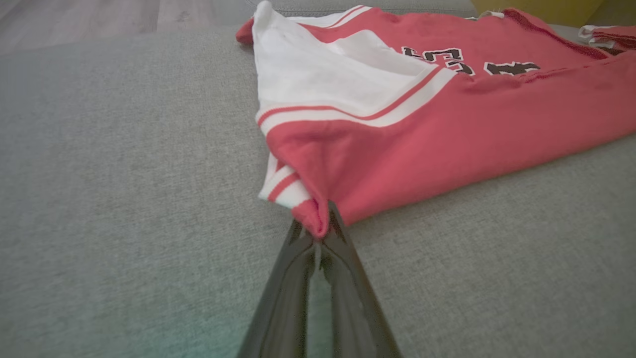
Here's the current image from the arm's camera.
### Point column 404, row 163: less than 8.5 centimeters from camera? Return a boolean.
false

### Which one's nearer, point column 155, row 16 or point column 528, row 96?
point column 528, row 96

### What's the length of the vector from point column 404, row 163 to point column 582, row 232?
10.7 centimeters

### At what distance from the camera does point column 582, row 232 appear?
12.6 centimeters

### What is the distance between point column 452, row 169 and point column 444, row 141, measured point to point?
2.0 centimeters

### Give me the direct distance from point column 155, row 16 to point column 528, row 96.
149.8 centimeters

### what depth is point column 430, row 172 at
12.8 centimeters

